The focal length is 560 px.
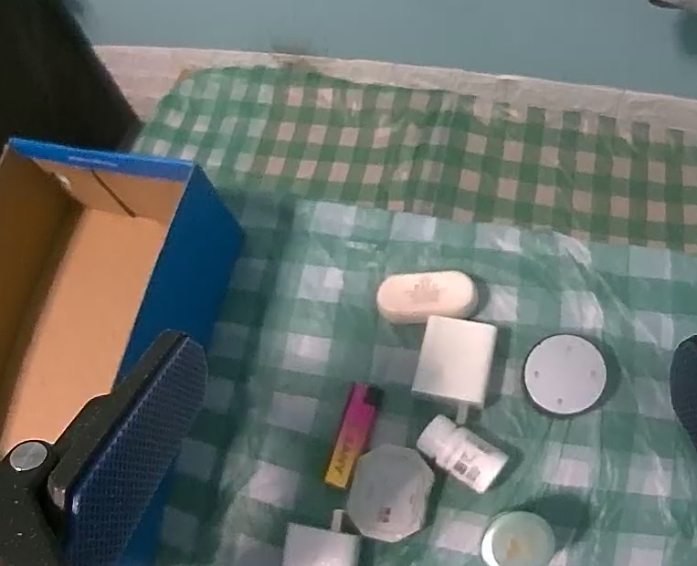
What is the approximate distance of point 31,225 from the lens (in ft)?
1.637

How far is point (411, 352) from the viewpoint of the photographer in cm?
42.1

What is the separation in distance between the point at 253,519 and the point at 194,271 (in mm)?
190

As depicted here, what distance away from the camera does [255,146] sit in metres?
0.977

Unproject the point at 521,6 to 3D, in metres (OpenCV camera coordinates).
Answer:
(0.241, -0.392, 0.707)

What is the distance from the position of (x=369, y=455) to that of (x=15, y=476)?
0.325 meters

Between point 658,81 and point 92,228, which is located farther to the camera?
point 658,81

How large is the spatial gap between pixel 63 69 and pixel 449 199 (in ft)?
2.890

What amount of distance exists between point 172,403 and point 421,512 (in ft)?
0.968

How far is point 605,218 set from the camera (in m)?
0.785

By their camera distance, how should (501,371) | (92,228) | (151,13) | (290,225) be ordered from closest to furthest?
(501,371), (290,225), (92,228), (151,13)

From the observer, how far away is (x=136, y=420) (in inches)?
3.55

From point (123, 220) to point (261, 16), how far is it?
546mm

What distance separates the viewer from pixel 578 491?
35.4 cm

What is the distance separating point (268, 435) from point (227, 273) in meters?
0.139

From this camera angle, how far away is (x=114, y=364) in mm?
466

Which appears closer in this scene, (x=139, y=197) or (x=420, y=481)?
(x=420, y=481)

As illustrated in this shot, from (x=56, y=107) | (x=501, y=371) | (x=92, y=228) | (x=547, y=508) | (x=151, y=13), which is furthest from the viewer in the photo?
(x=56, y=107)

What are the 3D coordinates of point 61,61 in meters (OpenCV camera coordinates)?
(-0.643, -0.441, 1.047)

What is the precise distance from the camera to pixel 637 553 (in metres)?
0.325

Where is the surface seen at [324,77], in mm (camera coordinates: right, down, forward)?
(-49, -368, 971)

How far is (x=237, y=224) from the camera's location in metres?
0.474

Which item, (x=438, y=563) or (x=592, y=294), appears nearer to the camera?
(x=438, y=563)
